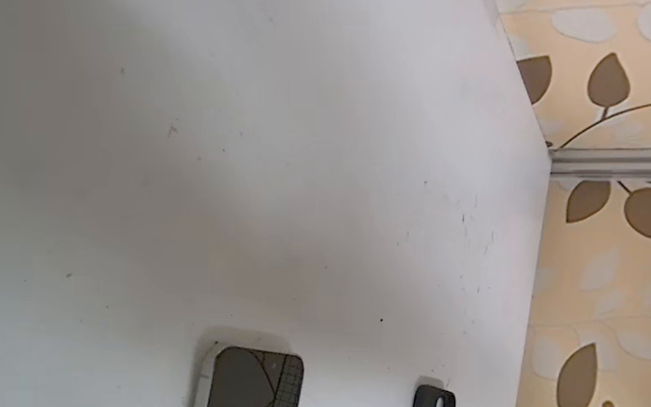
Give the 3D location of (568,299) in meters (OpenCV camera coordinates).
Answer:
(0.387, 0.141, 0.836)

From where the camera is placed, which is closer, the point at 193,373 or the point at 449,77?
the point at 193,373

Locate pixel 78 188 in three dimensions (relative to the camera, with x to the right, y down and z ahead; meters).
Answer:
(-0.088, -0.002, 0.229)

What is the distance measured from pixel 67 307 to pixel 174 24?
0.120 m

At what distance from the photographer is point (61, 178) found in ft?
0.737

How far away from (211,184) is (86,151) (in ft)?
0.201

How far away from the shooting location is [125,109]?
24.7cm

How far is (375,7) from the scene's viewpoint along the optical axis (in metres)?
0.410

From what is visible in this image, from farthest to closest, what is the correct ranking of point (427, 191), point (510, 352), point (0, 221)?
point (510, 352) → point (427, 191) → point (0, 221)

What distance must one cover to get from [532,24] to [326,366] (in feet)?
1.615

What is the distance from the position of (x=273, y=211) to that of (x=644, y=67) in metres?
0.575

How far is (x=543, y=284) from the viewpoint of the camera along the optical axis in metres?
0.866

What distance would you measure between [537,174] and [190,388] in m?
0.659

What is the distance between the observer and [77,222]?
22.8 cm

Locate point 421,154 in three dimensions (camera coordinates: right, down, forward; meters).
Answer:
(0.081, -0.035, 0.472)

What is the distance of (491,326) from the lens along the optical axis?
0.640 meters

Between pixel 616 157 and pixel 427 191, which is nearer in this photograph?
pixel 427 191

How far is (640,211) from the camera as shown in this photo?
83.1 cm

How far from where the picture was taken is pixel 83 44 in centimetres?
23.5

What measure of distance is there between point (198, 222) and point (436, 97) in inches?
11.11

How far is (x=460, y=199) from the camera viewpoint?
545mm

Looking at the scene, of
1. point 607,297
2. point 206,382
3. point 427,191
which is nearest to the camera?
point 206,382

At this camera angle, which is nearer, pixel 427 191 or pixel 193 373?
pixel 193 373
